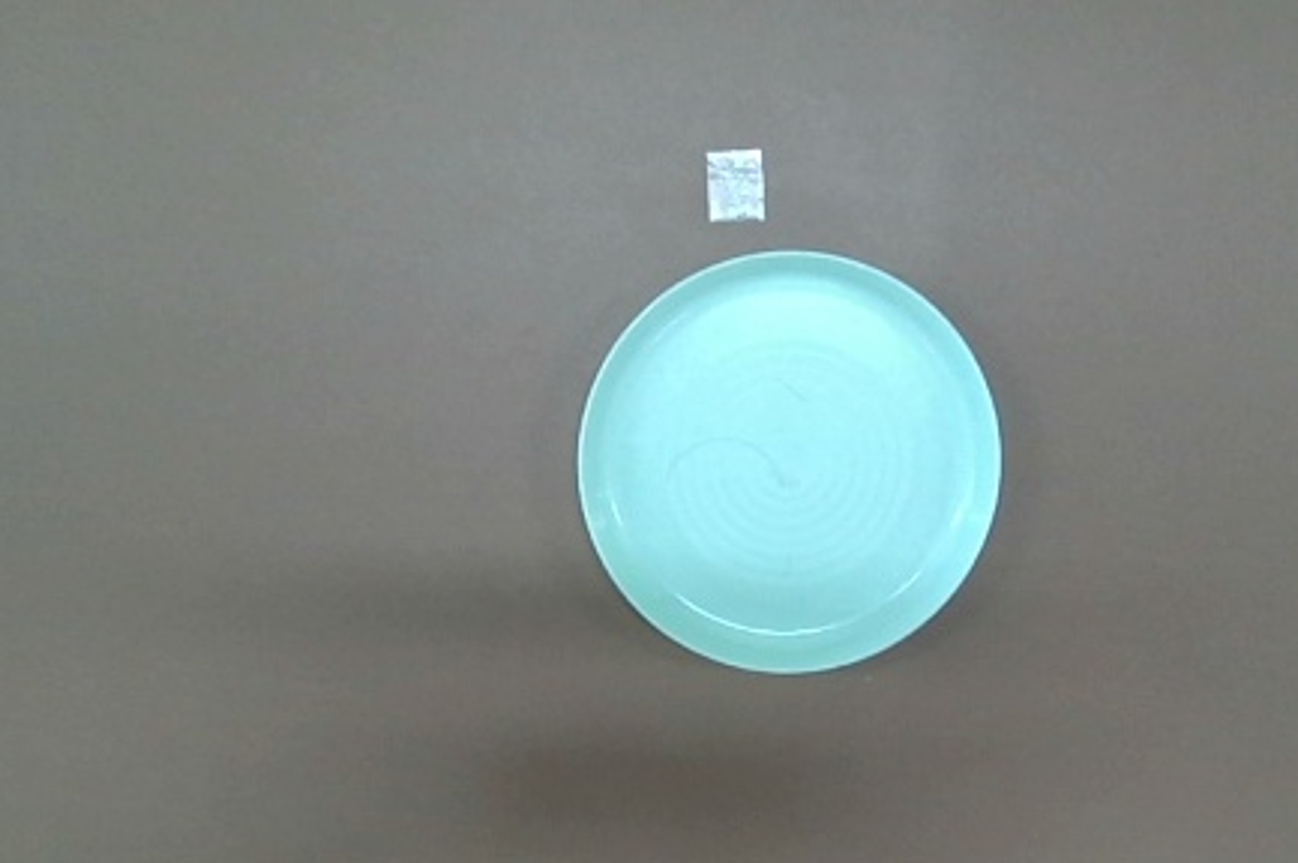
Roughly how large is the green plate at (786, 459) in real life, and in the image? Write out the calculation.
Physical size ≈ 18.5 cm
Opposite edges: (640, 612), (941, 311)
Size in pixels = √((941 − 640)² + (612 − 311)²) = 426 px
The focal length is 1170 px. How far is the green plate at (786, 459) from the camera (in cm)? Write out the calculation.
Distance from the camera = focal length × physical size ÷ size in pixels = 1170 × 18.5 ÷ 426 = 50.8 cm
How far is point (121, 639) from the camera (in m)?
0.520
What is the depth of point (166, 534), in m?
0.512
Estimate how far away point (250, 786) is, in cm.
53.3
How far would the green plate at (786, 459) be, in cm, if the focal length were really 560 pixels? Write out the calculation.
Distance from the camera = focal length × physical size ÷ size in pixels = 560 × 18.5 ÷ 426 = 24.3 cm
